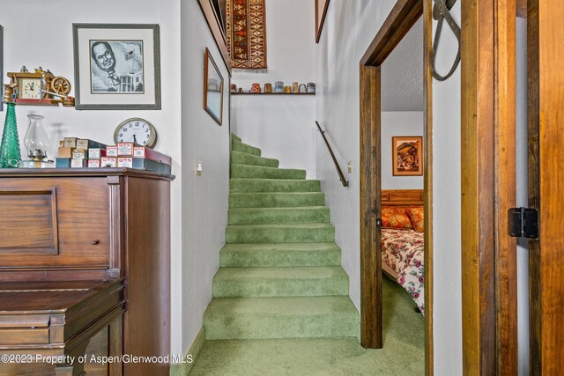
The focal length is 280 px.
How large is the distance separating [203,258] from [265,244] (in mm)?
904

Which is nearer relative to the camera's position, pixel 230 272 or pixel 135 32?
pixel 135 32

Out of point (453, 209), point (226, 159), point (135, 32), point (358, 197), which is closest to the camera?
point (453, 209)

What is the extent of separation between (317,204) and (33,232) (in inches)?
111

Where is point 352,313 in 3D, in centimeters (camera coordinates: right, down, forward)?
(54, 96, 213)

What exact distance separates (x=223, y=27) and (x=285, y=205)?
2038 millimetres

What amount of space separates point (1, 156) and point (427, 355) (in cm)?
212

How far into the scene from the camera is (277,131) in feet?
14.9

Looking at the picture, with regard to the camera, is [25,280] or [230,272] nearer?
[25,280]

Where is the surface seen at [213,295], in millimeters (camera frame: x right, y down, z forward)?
(-579, 911, 2361)

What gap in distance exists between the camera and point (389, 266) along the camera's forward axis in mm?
2916

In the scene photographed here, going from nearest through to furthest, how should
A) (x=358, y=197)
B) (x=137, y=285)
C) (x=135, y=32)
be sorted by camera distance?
(x=137, y=285) < (x=135, y=32) < (x=358, y=197)

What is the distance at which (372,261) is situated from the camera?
1990 millimetres

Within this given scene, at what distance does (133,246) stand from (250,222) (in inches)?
74.6

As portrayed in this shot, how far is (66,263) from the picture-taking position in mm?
1188

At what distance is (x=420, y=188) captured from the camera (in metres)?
4.58

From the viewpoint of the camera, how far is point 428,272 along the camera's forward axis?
120cm

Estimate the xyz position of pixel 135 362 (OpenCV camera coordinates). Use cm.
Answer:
(-68, 80, 128)

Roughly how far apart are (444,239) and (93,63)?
1993 millimetres

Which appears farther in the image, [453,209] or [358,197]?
[358,197]

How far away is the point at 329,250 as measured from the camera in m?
2.67

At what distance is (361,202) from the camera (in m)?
2.05

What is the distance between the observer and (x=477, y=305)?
35.1 inches
